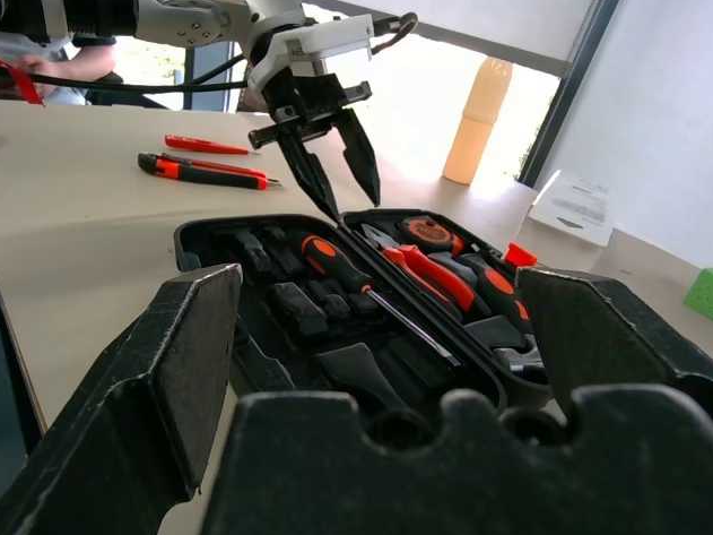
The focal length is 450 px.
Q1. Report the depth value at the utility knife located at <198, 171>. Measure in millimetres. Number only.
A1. 454

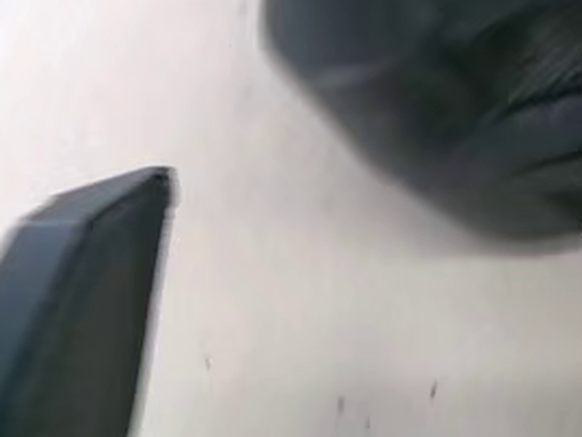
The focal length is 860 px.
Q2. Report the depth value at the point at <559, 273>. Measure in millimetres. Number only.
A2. 130

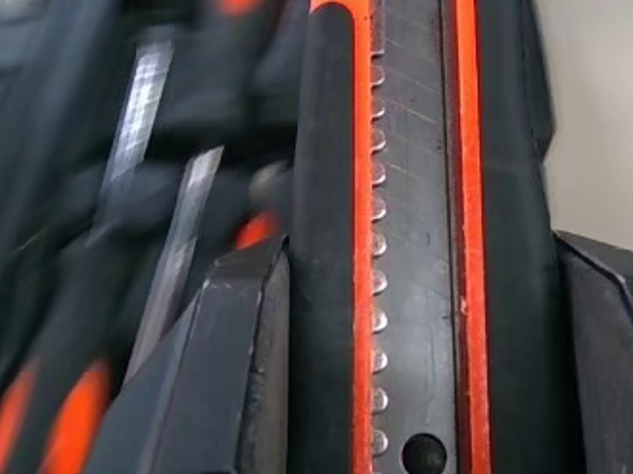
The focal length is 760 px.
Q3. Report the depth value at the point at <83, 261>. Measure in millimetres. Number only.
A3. 197

